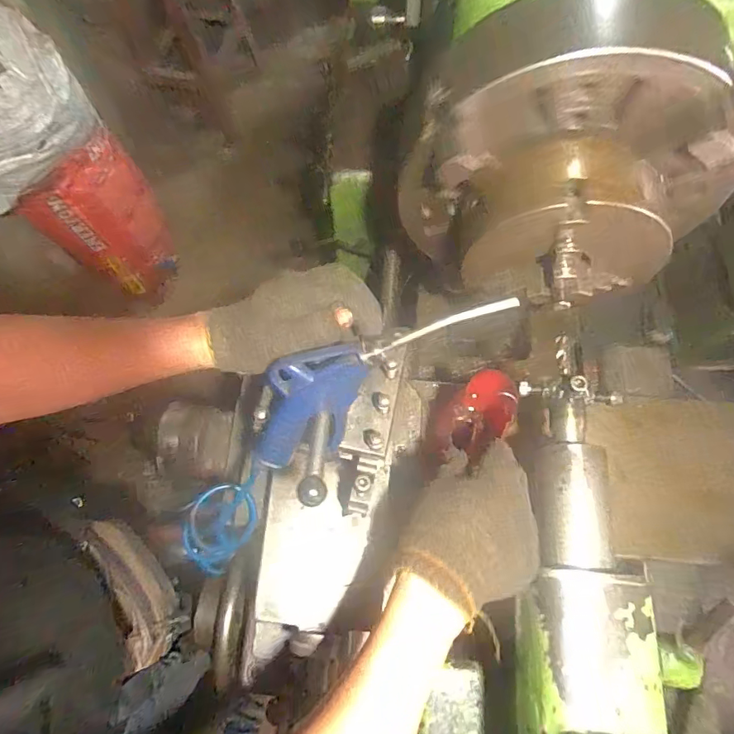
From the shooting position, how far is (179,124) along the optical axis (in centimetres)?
187.3

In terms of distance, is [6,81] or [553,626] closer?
[553,626]

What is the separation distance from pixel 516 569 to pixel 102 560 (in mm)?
551

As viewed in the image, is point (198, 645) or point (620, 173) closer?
point (620, 173)

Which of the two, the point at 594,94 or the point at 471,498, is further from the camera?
the point at 594,94

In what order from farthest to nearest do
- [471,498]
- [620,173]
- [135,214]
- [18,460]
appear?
[135,214] → [18,460] → [620,173] → [471,498]

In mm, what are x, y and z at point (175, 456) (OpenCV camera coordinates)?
(-265, 125, 653)

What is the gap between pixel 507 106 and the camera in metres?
0.490

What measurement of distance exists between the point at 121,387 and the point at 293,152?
5.814 ft

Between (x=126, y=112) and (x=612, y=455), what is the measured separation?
1.963 meters

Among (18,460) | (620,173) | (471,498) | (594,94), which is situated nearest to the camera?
(471,498)

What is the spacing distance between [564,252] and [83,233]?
1.405 metres

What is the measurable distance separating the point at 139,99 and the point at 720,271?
79.55 inches

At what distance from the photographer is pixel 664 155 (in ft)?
1.691

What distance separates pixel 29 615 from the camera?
0.582 m

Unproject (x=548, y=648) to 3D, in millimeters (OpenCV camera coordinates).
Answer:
(157, 243, 409)

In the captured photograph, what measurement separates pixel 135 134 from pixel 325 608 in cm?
192.8

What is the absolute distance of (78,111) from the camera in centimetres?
122.1

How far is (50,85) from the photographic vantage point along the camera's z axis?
111.3cm

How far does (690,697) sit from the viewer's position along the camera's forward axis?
620 mm

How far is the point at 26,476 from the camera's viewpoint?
633 millimetres

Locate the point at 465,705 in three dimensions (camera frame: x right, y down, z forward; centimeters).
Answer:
(11.4, 39.2, 54.5)

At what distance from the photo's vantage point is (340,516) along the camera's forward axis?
1.787 ft
